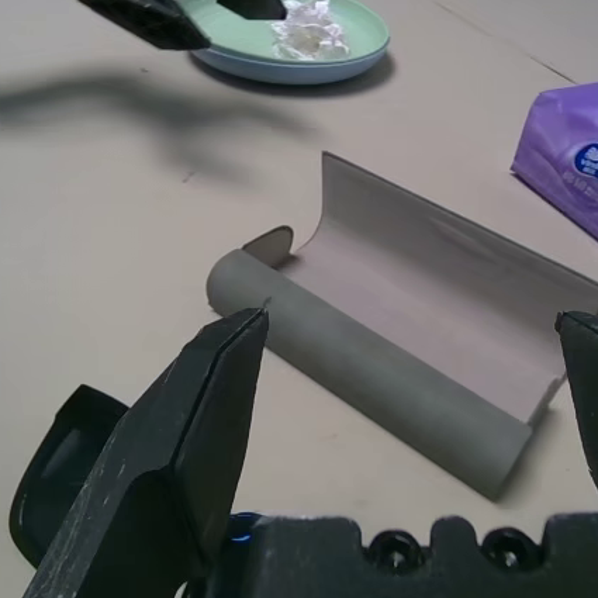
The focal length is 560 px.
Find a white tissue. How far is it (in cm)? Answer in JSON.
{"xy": [310, 37], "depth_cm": 45.1}
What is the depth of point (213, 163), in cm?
35.6
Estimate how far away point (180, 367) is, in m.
0.10
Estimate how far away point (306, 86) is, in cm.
46.4
